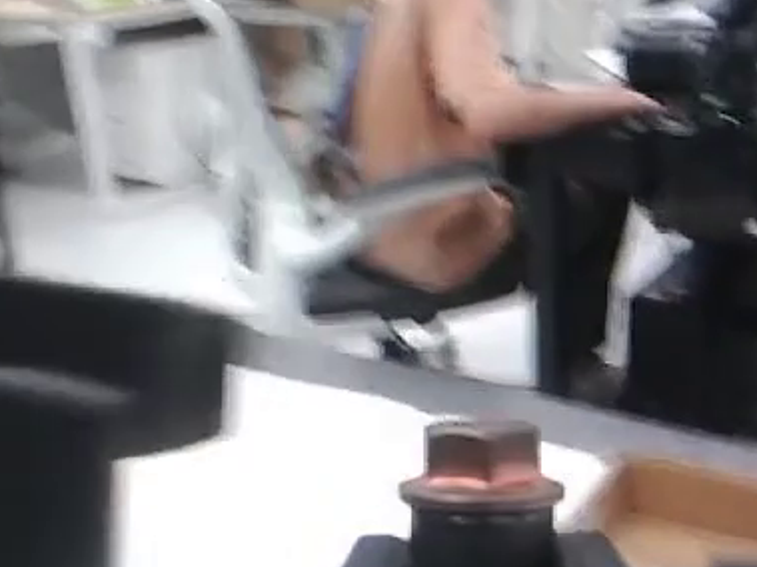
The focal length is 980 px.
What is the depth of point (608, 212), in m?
1.692
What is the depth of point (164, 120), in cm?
340.0
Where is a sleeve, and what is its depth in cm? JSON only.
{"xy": [462, 42], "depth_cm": 141.4}
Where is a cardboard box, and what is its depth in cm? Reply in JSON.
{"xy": [670, 516], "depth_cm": 56.5}
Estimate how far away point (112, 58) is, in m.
3.339
